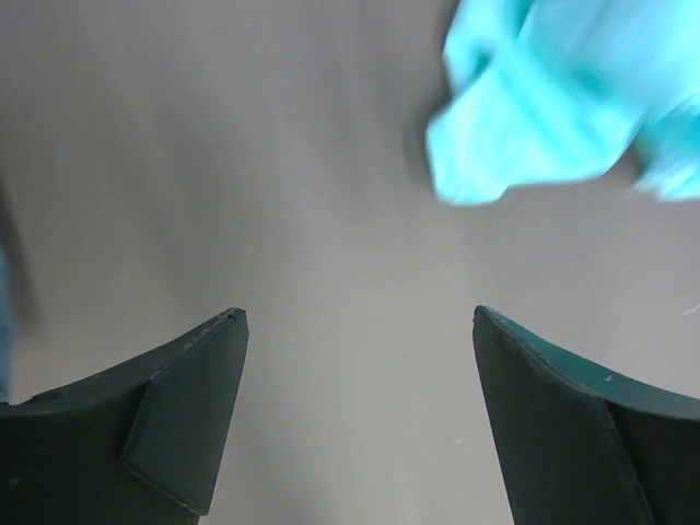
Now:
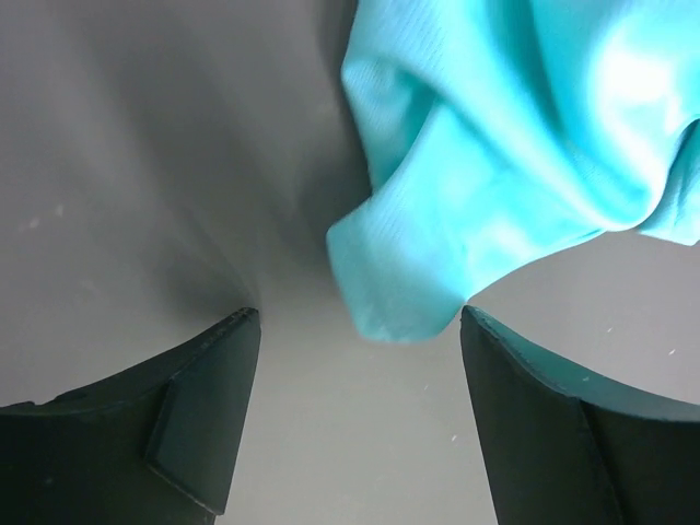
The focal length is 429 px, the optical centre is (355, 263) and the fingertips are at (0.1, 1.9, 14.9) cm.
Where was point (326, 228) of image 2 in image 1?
[425, 126]
